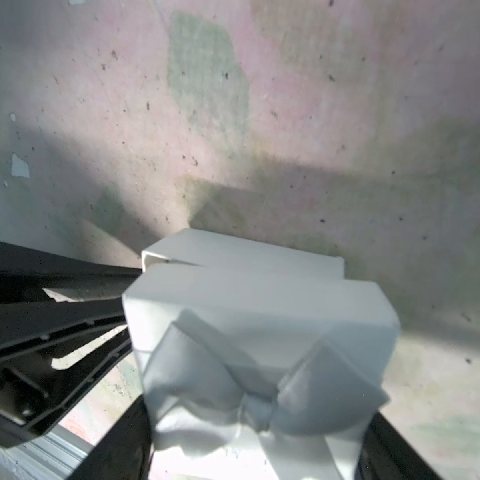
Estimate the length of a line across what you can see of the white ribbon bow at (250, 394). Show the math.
True size ~ 5.9 cm
Opposite edges: (145, 368), (368, 423)
Size in pixels = sqrt((368 - 145)**2 + (423 - 368)**2) = 230 px
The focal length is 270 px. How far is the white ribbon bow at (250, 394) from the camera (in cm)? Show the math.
Distance from the camera = focal length * true size / size in pixels = 270 * 5.9 / 230 = 6.9 cm
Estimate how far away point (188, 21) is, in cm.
9.9
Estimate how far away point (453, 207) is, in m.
0.09
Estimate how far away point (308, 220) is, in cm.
10.8
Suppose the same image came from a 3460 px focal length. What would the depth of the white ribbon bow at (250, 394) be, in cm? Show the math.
Distance from the camera = focal length * true size / size in pixels = 3460 * 5.9 / 230 = 88.8 cm
